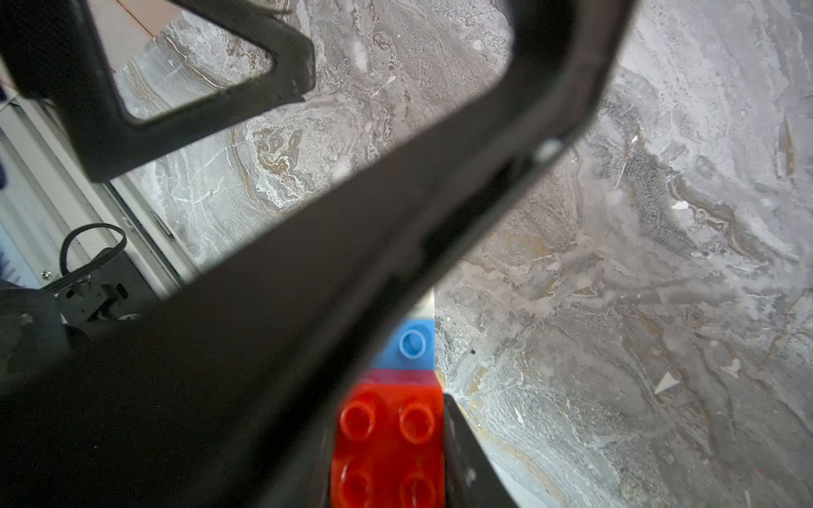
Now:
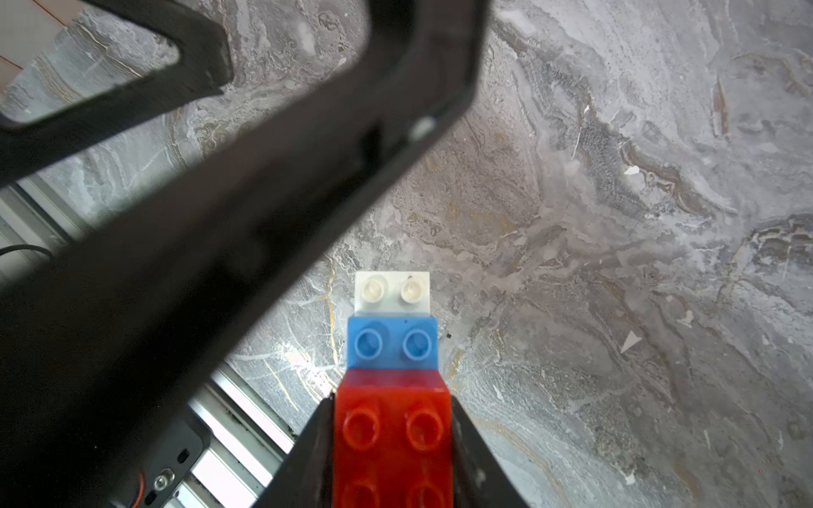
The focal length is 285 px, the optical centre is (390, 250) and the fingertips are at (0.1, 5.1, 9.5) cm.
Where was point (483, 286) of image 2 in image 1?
[512, 307]
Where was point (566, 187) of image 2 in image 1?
[606, 216]
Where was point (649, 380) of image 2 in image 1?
[685, 427]
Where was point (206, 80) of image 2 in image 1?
[292, 88]
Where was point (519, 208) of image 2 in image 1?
[555, 233]
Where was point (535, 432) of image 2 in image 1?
[554, 462]
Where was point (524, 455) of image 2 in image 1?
[541, 484]
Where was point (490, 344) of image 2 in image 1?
[514, 366]
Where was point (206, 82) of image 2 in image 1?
[291, 90]
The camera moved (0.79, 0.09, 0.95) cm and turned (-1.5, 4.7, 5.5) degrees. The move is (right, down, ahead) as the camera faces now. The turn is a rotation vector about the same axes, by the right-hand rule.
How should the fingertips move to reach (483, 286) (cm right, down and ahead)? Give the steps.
Match in image 1: (512, 307)
Lens distortion: small
Without the rotation = (512, 307) rotated by (1.5, -4.7, -5.5) degrees = (489, 287)
Shift in x = 489 - 483 = 6 px, too small to triangulate
Depth ~ 23.4 cm
Right of the camera ~ 7.7 cm
Down from the camera ~ 2.8 cm
From the fingertips = (right, down, depth) - fingertips = (7.7, 2.8, 23.4) - (0.1, 5.1, 9.5) = (7.6, -2.3, 13.9) cm
Between the fingers? no
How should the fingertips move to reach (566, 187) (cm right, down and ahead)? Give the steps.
Match in image 1: (606, 216)
Lens distortion: small
Without the rotation = (606, 216) rotated by (1.5, -4.7, -5.5) degrees = (568, 192)
Shift in y = 192 - 187 = 5 px, too small to triangulate
Depth ~ 24.3 cm
Right of the camera ~ 15.1 cm
Down from the camera ~ -5.1 cm
From the fingertips = (right, down, depth) - fingertips = (15.1, -5.1, 24.3) - (0.1, 5.1, 9.5) = (15.0, -10.2, 14.8) cm
Between the fingers? no
